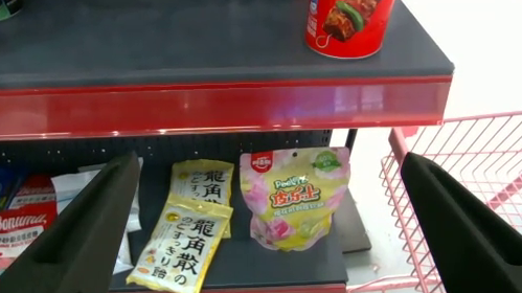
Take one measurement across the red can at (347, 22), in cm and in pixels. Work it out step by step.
Physical size ≈ 6.3 cm
Edges: (308, 22), (387, 22)
Size in pixels = 387 - 308 = 79 px
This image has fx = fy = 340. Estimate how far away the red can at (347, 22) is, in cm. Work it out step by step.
Depth = focal length × physical size / size in pixels = 340 × 6.3 / 79 = 27.1 cm
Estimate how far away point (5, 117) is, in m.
0.269
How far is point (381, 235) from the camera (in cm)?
126.2
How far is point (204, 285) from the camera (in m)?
0.605
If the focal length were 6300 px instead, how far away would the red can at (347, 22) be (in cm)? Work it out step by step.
Depth = focal length × physical size / size in pixels = 6300 × 6.3 / 79 = 502.4 cm
